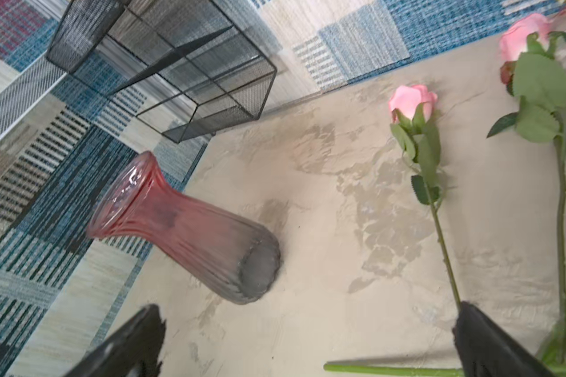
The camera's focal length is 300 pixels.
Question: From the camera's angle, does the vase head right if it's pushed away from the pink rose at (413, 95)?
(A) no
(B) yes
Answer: A

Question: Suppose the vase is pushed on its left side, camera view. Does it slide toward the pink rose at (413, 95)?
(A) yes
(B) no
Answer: A

